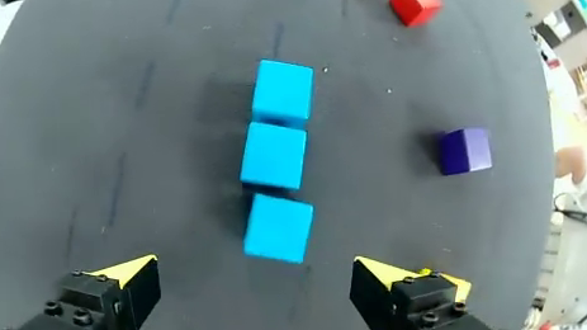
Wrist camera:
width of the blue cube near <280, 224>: 3.1 cm.
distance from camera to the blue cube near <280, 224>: 13.0 cm.
